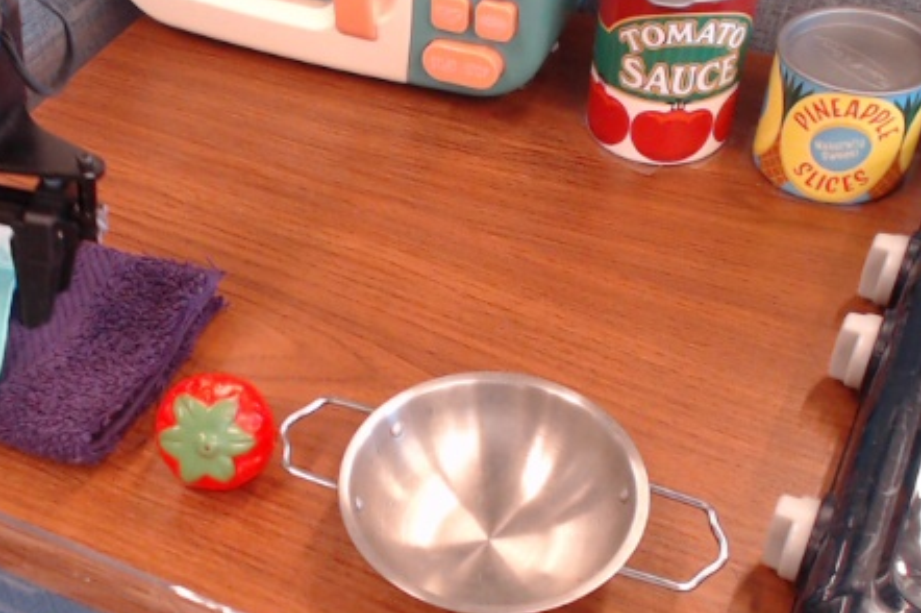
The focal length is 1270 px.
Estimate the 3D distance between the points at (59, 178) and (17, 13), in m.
0.058
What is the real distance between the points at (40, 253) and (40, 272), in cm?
0.8
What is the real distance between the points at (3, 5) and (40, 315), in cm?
10.5
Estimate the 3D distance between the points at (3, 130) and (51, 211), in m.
0.033
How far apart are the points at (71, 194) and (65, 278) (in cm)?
4.3
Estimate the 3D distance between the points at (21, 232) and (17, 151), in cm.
2.7
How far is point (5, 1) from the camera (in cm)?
40.5
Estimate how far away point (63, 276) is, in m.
0.460
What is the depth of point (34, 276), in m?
0.431
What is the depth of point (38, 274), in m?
0.430
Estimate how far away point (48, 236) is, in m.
0.419
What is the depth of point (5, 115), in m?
0.424
